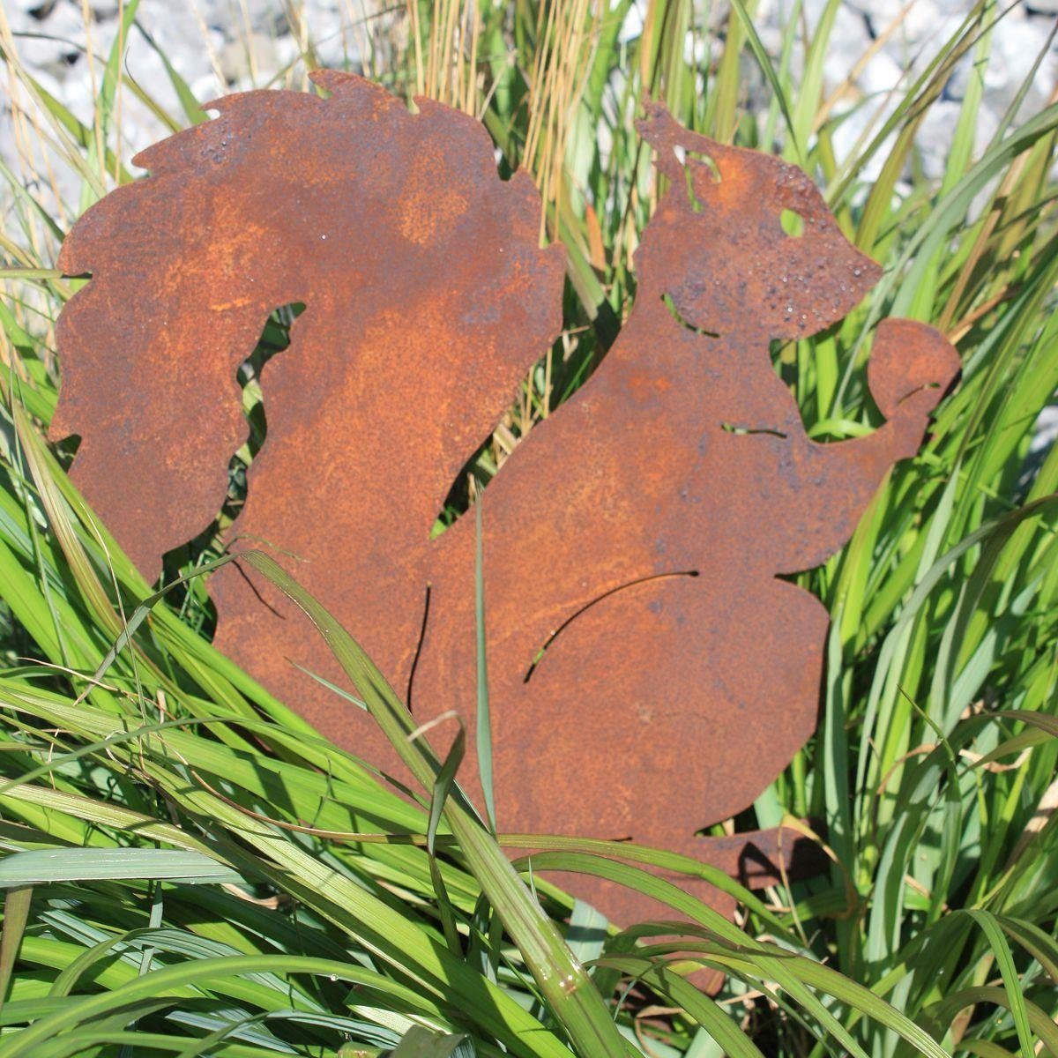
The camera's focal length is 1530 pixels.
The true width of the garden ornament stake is 28 cm.
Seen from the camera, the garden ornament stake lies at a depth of 51 cm.
